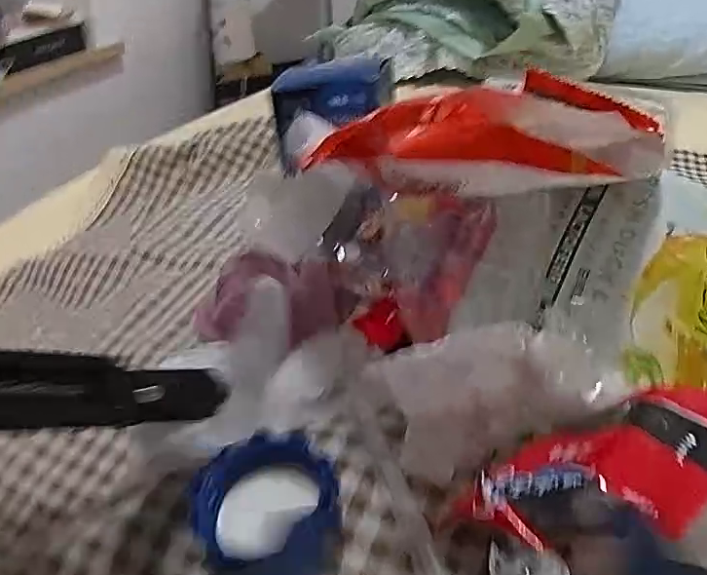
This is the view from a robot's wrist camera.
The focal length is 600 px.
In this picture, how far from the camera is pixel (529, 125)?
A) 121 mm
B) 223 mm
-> B
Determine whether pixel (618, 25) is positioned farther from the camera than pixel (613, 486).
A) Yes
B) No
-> A
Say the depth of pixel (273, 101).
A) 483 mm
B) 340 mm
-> B
